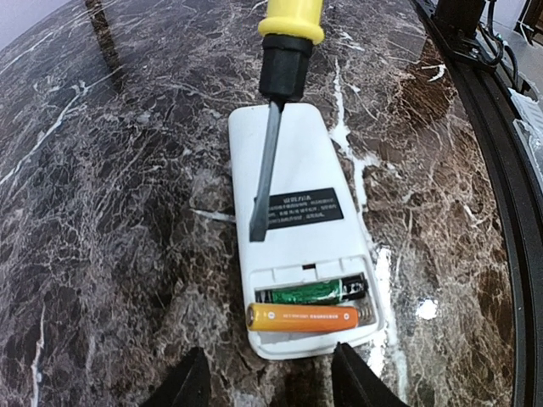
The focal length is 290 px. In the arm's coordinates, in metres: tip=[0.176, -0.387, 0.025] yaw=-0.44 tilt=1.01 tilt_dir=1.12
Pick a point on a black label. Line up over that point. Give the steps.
Black label: pixel (299, 206)
Spot straight below the gripper: (271, 359)
Gap right in the image ≈ 0.013 m
Gap up in the image ≈ 0.062 m
Image right, in the arm's axes = (cos(yaw), sin(yaw)) = (cos(-0.44), sin(-0.44)) = (0.905, -0.426)
Image up, in the arm's axes = (-sin(yaw), cos(yaw)) = (0.426, 0.905)
Move = gap right × image right + gap up × image up = 0.013 × (0.905, -0.426) + 0.062 × (0.426, 0.905) = (0.038, 0.051) m
Target = tip + move = (0.176, -0.387) + (0.038, 0.051) = (0.214, -0.336) m
Length of the move = √(0.038² + 0.051²) = 0.064 m
Already lined up (within 0.02 m)? 0.064 ≥ 0.02, so no
